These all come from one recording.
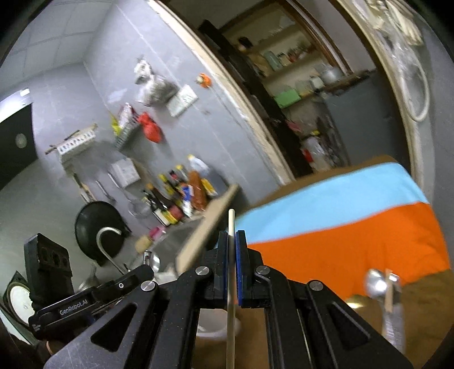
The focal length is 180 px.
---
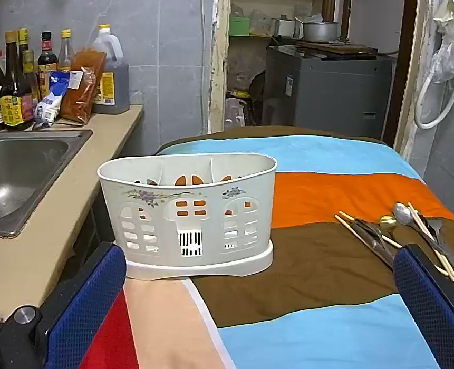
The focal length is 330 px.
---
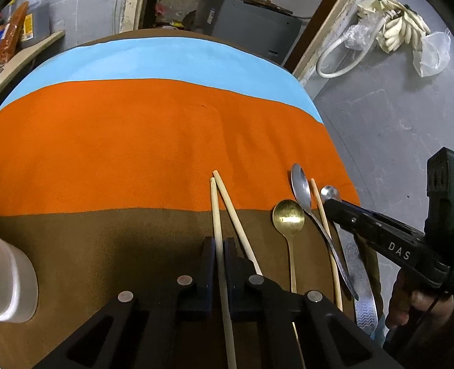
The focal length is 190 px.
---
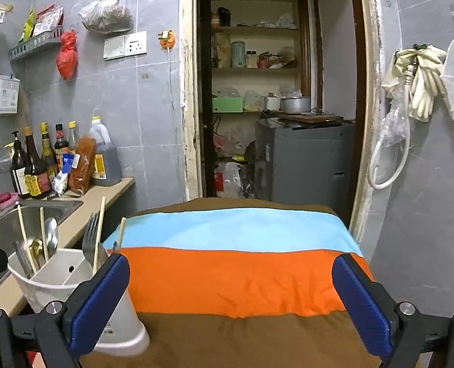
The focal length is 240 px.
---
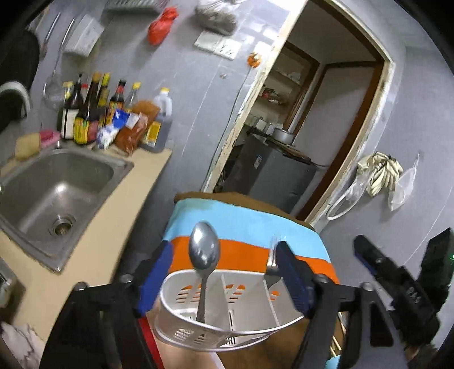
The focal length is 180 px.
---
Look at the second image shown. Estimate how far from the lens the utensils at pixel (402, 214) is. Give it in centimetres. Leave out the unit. 45.7
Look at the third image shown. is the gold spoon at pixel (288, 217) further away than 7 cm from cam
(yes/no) yes
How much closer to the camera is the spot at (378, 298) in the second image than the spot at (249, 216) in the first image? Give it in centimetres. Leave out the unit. 20.3
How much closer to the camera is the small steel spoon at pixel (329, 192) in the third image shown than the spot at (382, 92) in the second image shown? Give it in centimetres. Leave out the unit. 120.7
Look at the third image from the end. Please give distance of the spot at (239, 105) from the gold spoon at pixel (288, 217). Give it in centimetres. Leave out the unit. 13.7
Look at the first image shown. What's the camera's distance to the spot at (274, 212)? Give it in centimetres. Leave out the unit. 45.3
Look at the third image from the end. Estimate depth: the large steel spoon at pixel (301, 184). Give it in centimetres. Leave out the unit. 16.9
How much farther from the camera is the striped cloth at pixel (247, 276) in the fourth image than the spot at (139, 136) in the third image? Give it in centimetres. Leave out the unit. 24.7
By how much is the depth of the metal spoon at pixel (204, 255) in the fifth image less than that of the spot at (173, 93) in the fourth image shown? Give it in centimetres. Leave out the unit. 62.0
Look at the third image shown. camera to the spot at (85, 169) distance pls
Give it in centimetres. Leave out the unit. 11.1
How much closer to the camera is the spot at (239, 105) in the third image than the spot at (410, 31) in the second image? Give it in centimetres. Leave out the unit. 74.9
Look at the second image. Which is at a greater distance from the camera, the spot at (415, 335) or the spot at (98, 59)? spot at (98, 59)
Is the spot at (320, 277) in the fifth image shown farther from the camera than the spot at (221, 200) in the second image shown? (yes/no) no
